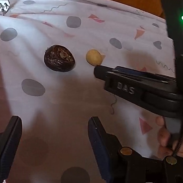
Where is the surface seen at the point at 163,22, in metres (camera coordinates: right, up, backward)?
(0.276, 0.238, -0.508)

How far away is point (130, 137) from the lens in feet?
0.668

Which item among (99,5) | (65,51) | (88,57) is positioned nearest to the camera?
(65,51)

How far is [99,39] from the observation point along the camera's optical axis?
31.8 centimetres

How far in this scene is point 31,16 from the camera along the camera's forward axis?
27.3cm

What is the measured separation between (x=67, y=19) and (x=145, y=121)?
0.779 ft

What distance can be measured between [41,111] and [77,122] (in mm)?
44

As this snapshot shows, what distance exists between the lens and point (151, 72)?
0.320 meters

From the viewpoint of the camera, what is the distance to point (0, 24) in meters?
0.228

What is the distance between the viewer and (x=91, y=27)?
0.318 meters

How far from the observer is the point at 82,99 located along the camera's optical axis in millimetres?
211

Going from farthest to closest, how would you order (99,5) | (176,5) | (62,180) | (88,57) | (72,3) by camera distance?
(99,5) → (72,3) → (88,57) → (62,180) → (176,5)

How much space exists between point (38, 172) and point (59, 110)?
0.252 ft

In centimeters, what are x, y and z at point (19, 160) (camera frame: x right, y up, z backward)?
(-6.7, -7.0, -13.7)

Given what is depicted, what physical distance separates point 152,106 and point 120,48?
229 mm

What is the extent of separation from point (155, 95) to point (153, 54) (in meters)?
0.283

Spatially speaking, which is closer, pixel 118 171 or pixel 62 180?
pixel 118 171

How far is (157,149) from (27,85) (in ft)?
0.654

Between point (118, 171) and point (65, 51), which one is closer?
point (118, 171)

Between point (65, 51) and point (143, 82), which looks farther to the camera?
point (65, 51)

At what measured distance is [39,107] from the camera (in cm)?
17.9

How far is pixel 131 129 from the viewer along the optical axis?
0.211 metres

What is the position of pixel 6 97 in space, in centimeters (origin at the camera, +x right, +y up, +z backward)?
(-9.9, -0.8, -16.8)
